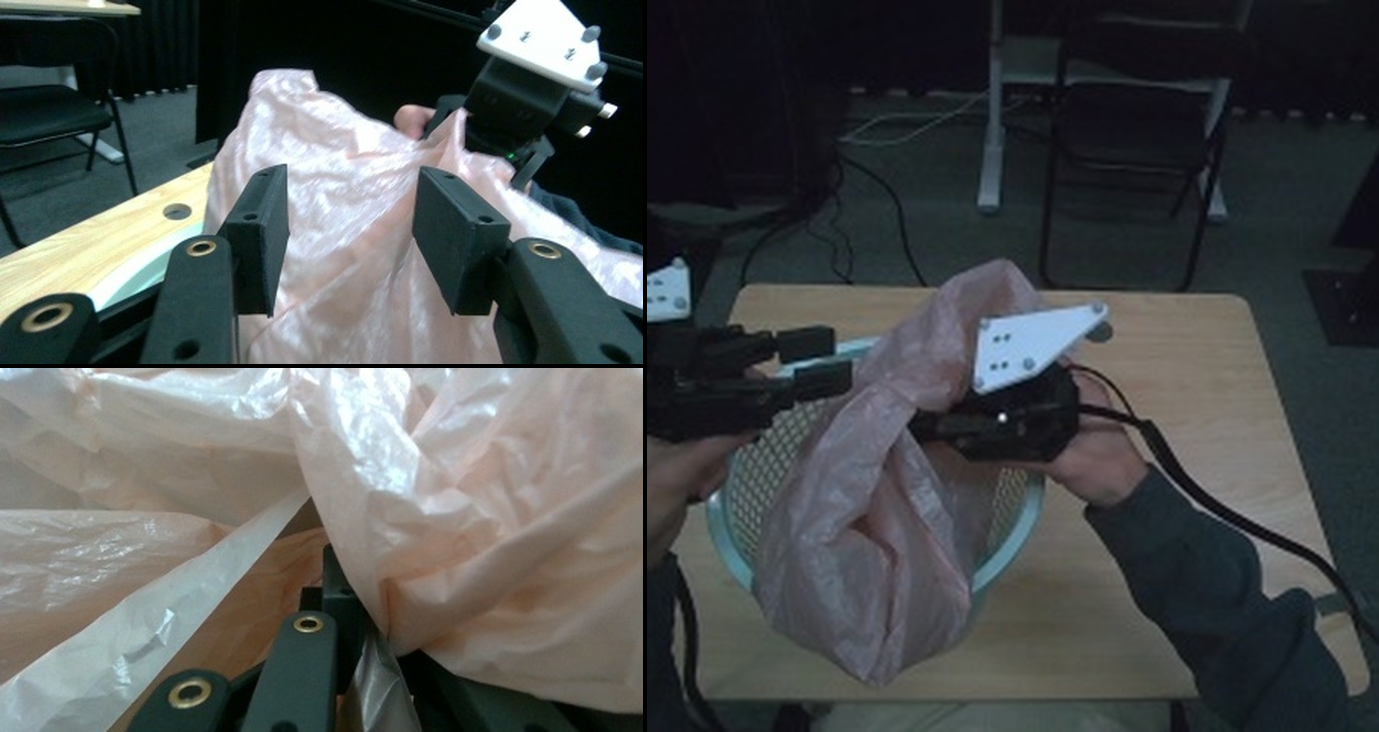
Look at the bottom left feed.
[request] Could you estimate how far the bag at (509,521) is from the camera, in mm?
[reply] 55 mm
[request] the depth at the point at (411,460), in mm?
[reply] 66 mm
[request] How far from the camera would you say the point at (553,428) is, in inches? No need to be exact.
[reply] 2 in
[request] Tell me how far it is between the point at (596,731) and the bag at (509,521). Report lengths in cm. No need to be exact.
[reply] 3 cm
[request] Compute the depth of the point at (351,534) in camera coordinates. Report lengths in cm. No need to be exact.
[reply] 7 cm
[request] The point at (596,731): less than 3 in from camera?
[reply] Yes
